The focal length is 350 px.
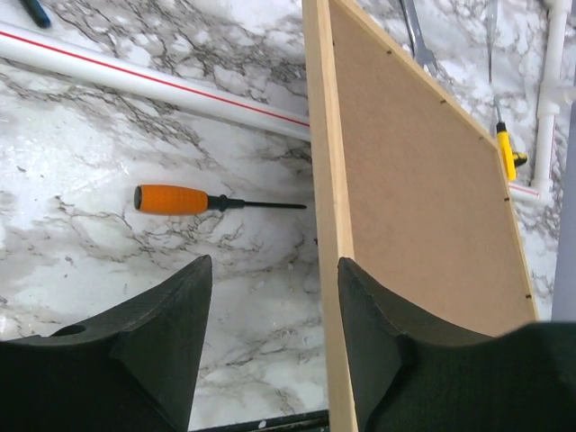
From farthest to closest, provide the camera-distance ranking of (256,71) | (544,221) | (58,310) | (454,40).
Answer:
1. (544,221)
2. (454,40)
3. (256,71)
4. (58,310)

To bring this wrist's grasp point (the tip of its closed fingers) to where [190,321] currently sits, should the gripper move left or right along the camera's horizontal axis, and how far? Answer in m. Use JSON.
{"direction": "left", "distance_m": 0.026}

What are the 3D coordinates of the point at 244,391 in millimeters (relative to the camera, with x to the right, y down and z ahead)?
(-52, 188, 387)

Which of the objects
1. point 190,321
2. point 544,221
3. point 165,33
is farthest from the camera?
point 544,221

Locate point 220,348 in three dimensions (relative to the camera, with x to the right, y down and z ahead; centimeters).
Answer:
(-7.4, 13.6, 37.2)

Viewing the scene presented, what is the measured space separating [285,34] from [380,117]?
0.583ft

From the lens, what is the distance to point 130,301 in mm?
96

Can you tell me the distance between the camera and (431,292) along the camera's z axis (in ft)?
0.955

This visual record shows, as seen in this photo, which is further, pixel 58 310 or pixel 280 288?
pixel 280 288

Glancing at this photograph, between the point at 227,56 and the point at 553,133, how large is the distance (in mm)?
610

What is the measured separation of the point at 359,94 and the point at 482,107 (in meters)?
0.406

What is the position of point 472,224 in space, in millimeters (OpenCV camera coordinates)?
(204, 5, 395)

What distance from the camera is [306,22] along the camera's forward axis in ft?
0.867

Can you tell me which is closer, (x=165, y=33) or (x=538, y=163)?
(x=165, y=33)

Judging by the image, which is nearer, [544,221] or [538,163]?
[538,163]

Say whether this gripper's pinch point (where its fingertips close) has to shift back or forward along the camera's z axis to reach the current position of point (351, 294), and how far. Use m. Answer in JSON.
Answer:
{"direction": "back", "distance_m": 0.033}

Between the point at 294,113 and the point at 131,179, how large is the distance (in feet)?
0.590

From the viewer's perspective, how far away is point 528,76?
0.641 meters

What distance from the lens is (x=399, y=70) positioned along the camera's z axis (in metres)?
0.354

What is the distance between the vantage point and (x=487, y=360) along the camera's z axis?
4.3 cm

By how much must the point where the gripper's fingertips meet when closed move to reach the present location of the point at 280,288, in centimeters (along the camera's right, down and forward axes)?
(-0.5, 5.9, 25.5)

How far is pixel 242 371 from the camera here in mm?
385

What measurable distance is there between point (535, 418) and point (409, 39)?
1.811 ft

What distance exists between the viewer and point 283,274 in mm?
406

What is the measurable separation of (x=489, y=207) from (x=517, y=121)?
28.4 cm

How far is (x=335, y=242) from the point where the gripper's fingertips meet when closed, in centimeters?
6.8

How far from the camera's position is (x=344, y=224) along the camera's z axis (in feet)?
0.702
